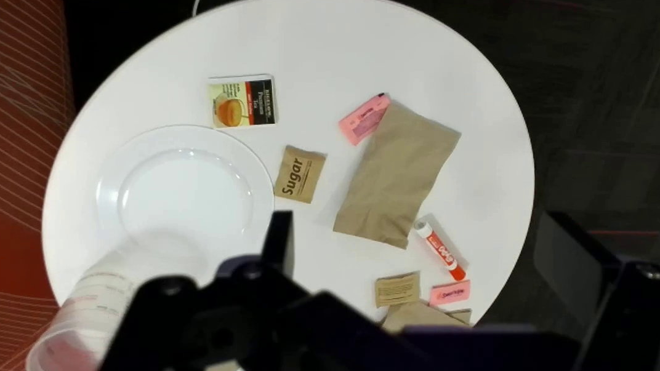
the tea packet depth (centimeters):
46.6
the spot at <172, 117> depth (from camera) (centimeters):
45.8
